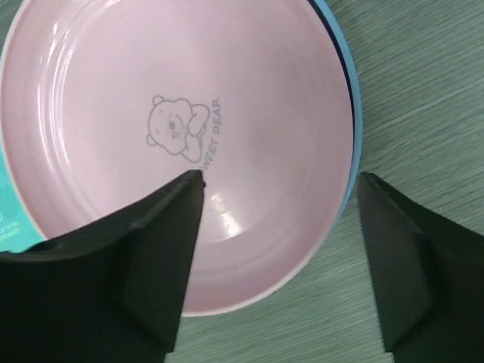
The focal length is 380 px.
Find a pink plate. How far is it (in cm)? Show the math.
Position in the image: (163, 54)
Edges: (15, 19), (341, 200)
Apparent size = √((341 − 15)² + (200 − 19)²) = 373 px
Real size ≈ 19.0 cm
Depth = focal length × real size ÷ apparent size = 380 × 19.0 ÷ 373 = 19.4 cm
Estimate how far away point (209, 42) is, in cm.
19.8
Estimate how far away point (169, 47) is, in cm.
20.3
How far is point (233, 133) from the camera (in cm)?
20.5
